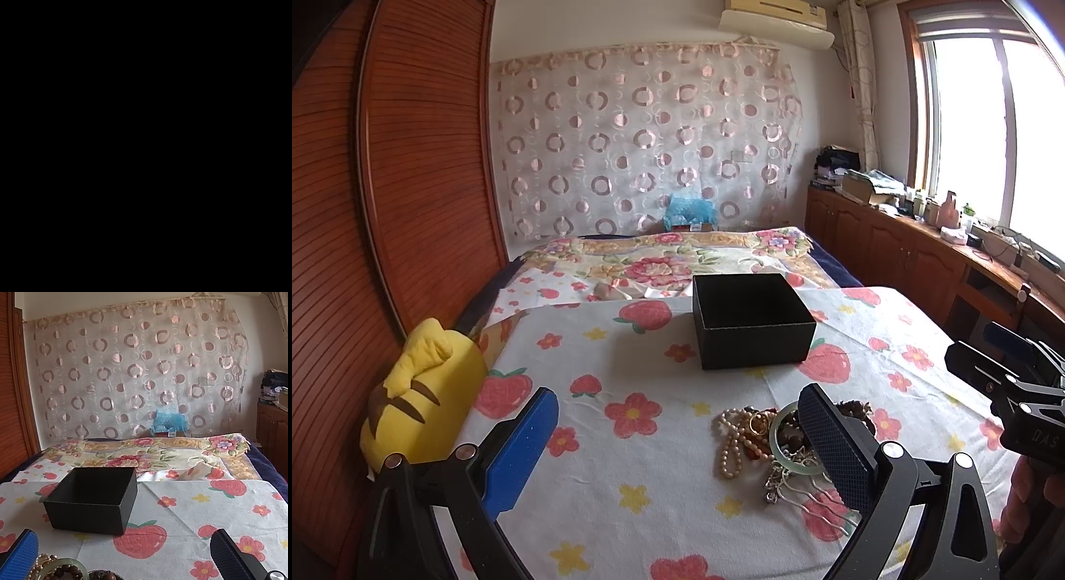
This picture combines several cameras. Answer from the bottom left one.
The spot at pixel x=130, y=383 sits 2.146 meters from the camera.
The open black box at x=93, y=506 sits 0.280 meters from the camera.
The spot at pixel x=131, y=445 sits 1.480 meters from the camera.
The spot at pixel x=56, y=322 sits 1.983 meters from the camera.
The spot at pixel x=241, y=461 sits 1.153 meters from the camera.
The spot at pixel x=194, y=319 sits 1.904 meters from the camera.
